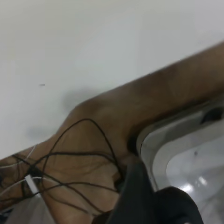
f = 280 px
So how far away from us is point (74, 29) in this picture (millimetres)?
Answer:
309 millimetres.
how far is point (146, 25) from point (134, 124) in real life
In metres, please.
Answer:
0.184 metres.
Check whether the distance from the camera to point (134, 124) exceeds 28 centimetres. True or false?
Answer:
True.
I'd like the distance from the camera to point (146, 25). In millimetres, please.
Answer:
316 millimetres.
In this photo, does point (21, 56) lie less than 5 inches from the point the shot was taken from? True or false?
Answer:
False.
